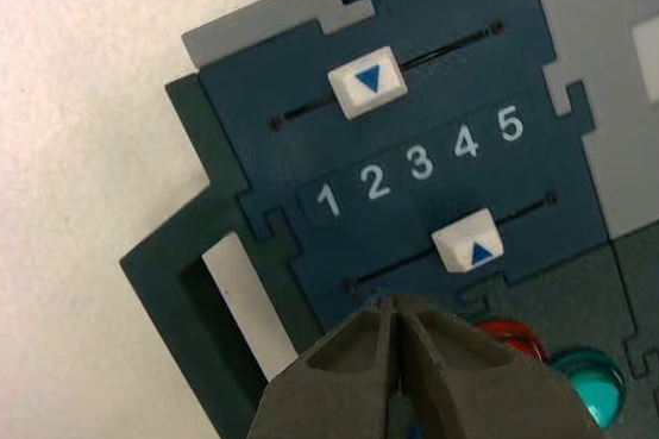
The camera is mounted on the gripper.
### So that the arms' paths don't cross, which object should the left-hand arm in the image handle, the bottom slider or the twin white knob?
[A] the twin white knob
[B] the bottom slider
A

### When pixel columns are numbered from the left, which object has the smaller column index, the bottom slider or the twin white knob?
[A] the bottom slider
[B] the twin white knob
B

